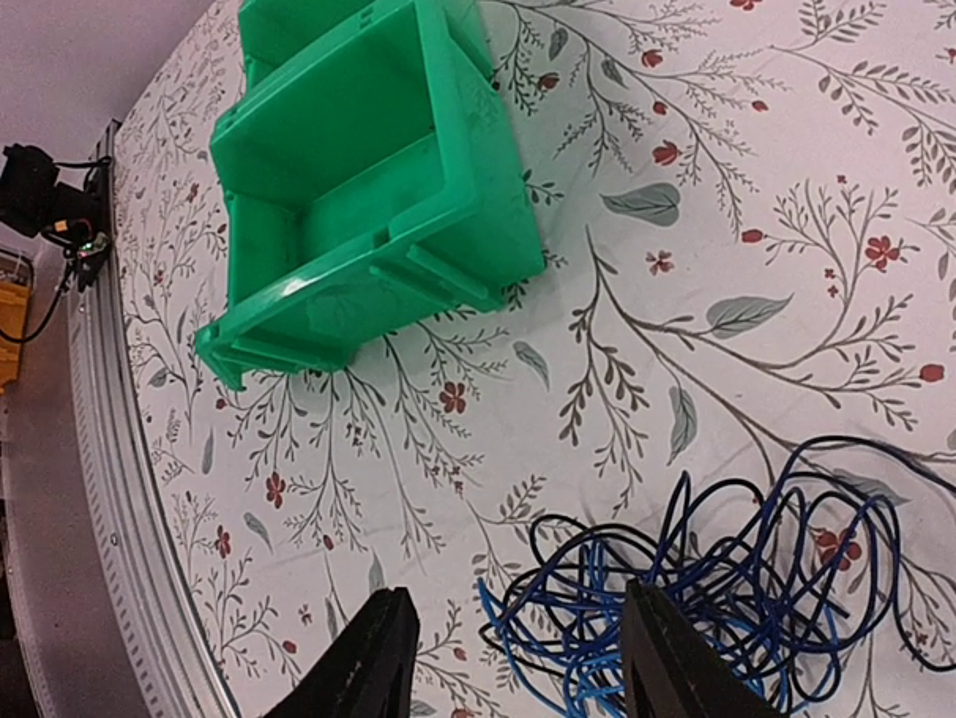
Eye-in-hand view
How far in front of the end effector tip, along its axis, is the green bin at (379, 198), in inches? approximately 8.5 inches
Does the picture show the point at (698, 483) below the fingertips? no
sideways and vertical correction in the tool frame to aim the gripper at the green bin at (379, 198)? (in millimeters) left: 68 millimeters, up: 37 millimeters
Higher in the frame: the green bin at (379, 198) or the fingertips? the green bin at (379, 198)
